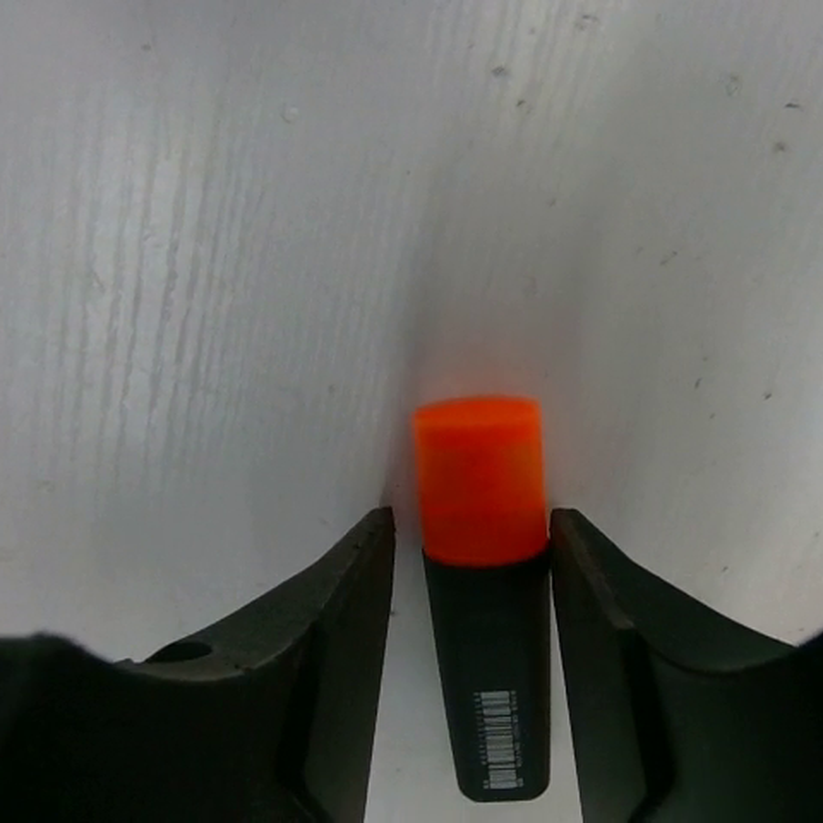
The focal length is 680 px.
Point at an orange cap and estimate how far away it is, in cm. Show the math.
Location: (479, 444)
Opposite edges: (474, 397), (487, 565)
Size in the image = √((487 - 474)² + (565 - 397)²) = 169 px
Physical size ≈ 3.4 cm
Depth = focal length · physical size / size in the image = 680 · 3.4 / 169 = 13.7 cm
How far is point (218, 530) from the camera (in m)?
0.145
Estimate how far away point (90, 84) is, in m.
0.114
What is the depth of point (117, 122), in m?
0.116
